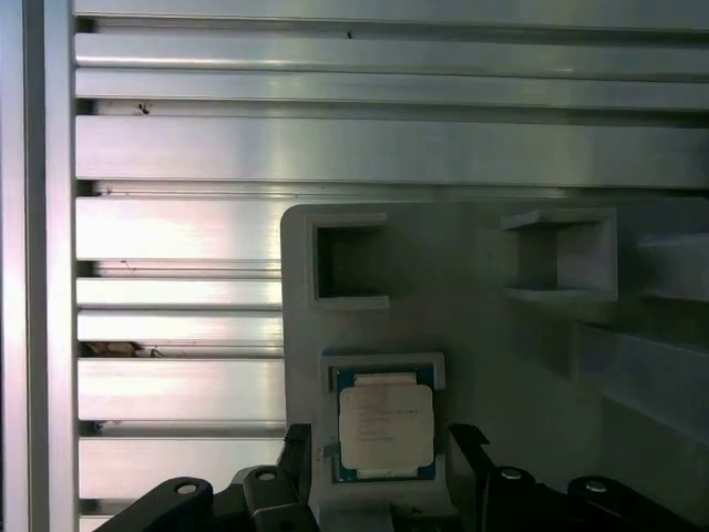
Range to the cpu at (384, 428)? 19.9cm
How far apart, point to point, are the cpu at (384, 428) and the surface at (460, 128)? 14.9cm
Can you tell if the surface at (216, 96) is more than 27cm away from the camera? No
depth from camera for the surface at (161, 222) 21.5cm
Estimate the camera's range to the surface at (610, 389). 18.9cm
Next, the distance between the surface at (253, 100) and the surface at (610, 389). 21.2cm
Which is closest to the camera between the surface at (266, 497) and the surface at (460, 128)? The surface at (266, 497)
